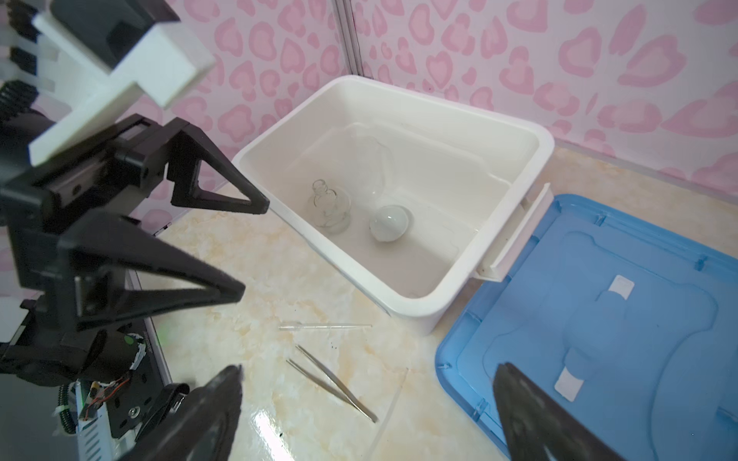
Please estimate how far the white bin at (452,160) lies ahead of the gripper tips along its pointing axis. ~30 cm
Please estimate how far the metal tweezers lies ahead of the gripper tips along its pointing axis. ~14 cm
Please estimate how far the blue lid lies ahead of the gripper tips along its pointing axis. ~14 cm
how much do we translate the arm in the plane at right angles to the fingers to target the white bin right 12 cm and up 1 cm
What is the lateral distance, with direction, from the gripper tips to the metal tweezers? left 3 cm
Quick one: lateral offset from the jaws to the blue lid? right 31 cm
